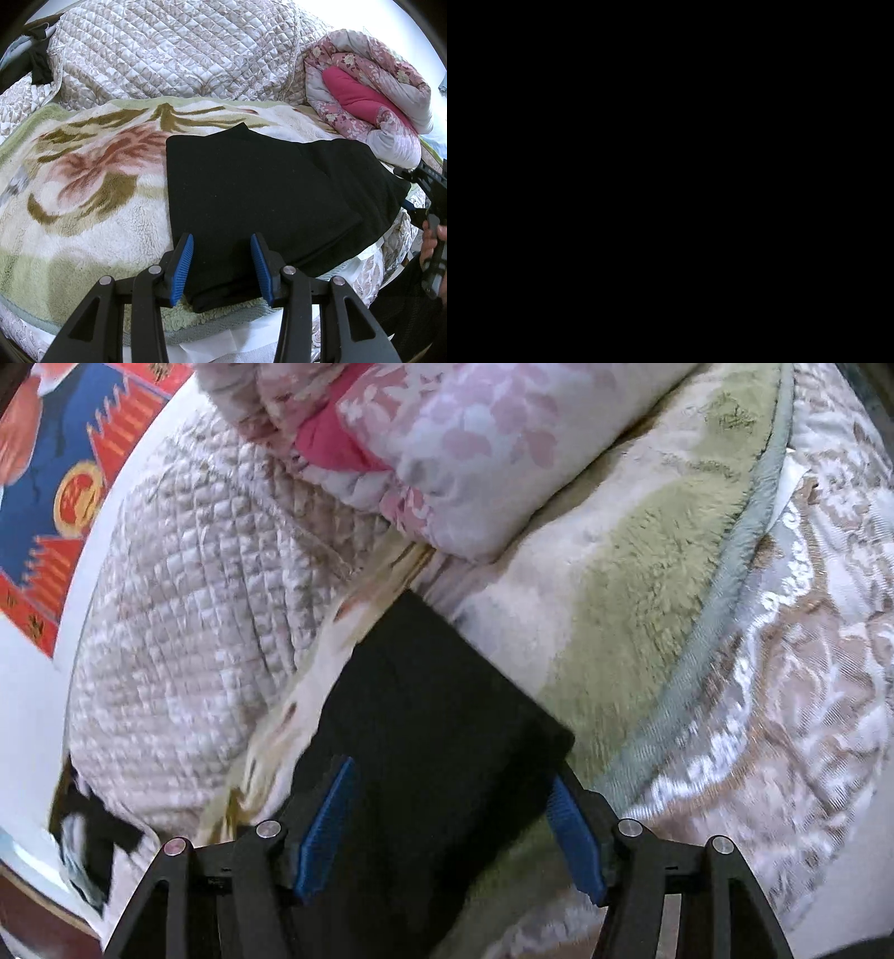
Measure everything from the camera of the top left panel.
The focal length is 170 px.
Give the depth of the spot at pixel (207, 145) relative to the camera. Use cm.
20.7

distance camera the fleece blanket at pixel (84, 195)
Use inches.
6.0

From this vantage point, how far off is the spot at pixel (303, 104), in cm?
54.9

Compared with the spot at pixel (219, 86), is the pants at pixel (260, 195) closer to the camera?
yes

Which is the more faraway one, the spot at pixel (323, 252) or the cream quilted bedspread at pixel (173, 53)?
cream quilted bedspread at pixel (173, 53)

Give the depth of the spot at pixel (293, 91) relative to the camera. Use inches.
20.2

